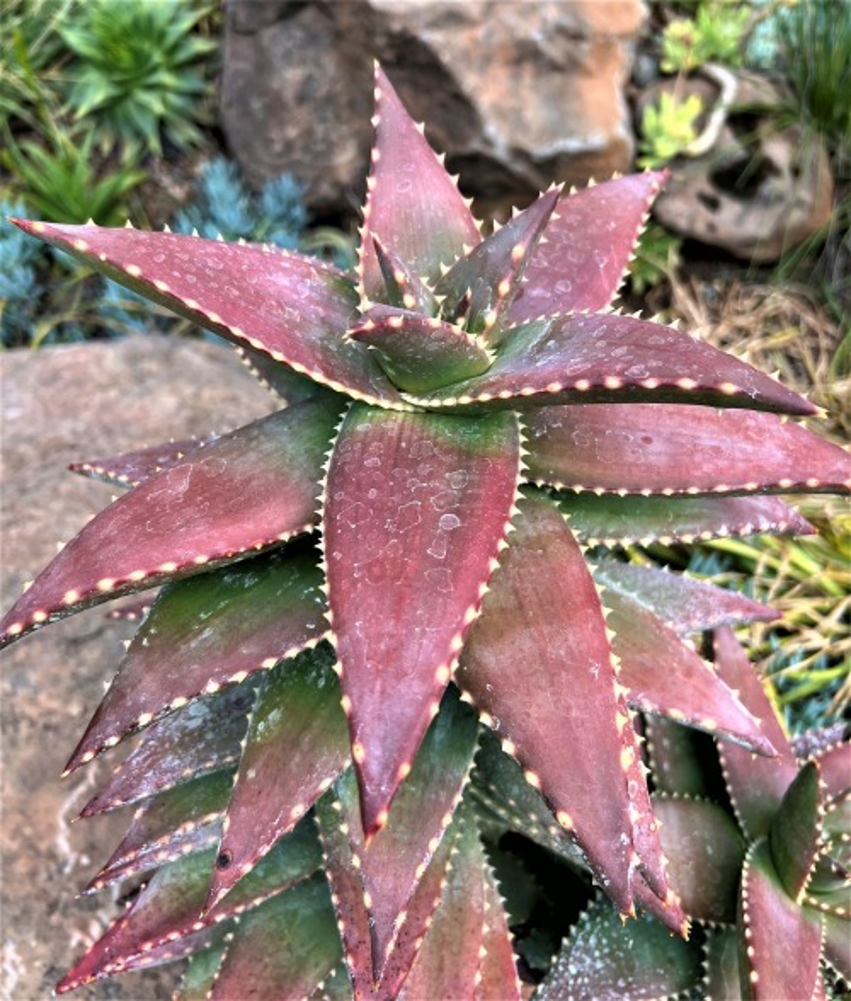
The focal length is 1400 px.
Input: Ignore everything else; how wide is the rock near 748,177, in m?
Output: 0.250
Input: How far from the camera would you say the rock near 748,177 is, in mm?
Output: 1773
